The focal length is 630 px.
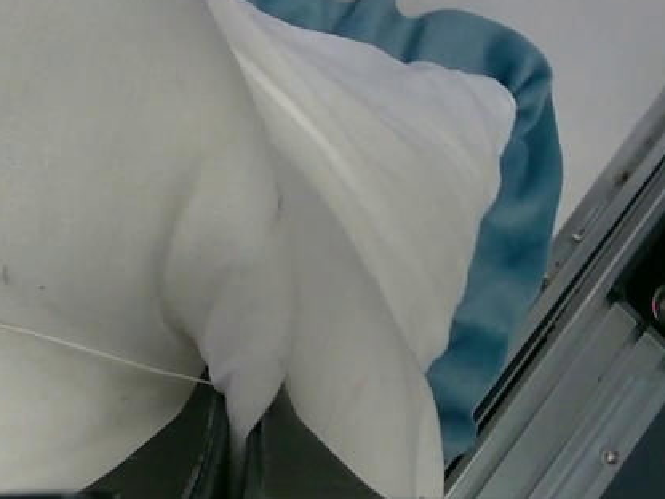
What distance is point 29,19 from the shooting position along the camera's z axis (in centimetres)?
17.5

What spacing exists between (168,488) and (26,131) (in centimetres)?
13.5

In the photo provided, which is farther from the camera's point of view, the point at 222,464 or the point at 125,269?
the point at 125,269

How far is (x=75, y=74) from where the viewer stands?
177 mm

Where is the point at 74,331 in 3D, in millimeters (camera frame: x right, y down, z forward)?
(-74, 23, 175)

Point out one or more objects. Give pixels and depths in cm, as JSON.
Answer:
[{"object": "metal rail", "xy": [598, 347], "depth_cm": 42.0}]

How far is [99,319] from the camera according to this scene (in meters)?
0.174

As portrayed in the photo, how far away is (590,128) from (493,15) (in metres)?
0.095

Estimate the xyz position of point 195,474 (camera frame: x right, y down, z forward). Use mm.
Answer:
(-18, 30, 81)

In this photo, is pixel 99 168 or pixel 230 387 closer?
pixel 230 387

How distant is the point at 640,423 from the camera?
1.376 feet

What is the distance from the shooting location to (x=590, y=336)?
16.51 inches

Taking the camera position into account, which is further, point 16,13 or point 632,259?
point 632,259

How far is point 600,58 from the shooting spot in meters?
0.427

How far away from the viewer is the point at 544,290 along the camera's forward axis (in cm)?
42.6

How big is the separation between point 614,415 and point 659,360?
0.162ft

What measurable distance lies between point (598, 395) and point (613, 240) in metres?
0.102

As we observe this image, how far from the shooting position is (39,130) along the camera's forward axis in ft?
0.575
